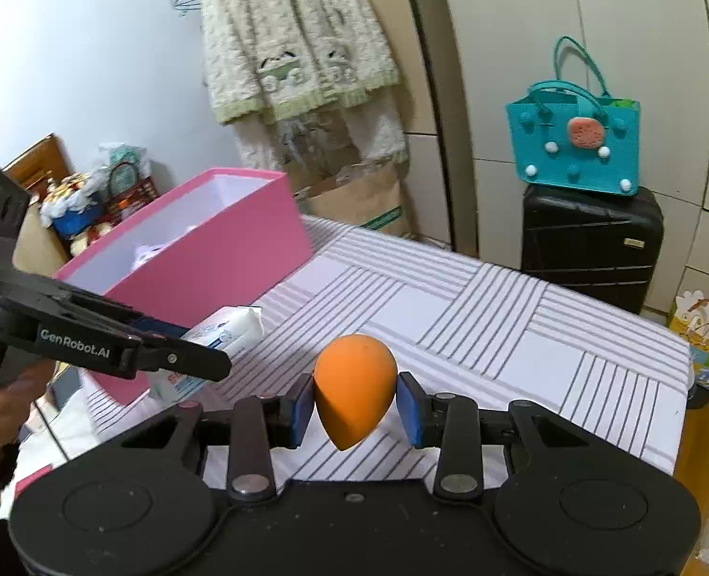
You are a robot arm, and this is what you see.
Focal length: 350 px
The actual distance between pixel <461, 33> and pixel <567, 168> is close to 0.459 m.
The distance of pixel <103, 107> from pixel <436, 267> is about 1.417 m.
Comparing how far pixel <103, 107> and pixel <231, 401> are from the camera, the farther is pixel <103, 107>.
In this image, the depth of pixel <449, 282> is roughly 0.332 m.
